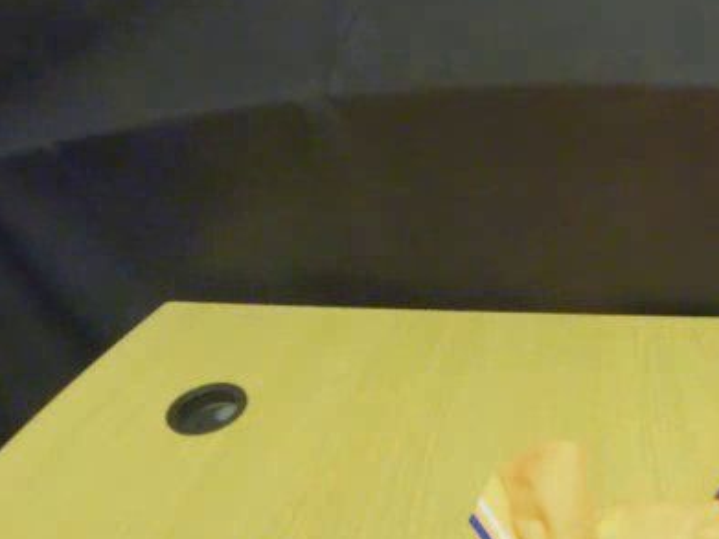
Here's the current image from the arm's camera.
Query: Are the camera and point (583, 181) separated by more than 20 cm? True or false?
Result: true
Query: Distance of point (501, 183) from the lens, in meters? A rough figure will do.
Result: around 0.39 m
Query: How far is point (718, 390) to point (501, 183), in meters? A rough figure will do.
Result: around 0.21 m
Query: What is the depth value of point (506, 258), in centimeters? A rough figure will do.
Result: around 41 cm
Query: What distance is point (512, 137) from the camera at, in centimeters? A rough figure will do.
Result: around 38 cm
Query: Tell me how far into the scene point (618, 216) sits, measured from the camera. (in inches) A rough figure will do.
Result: around 14 in
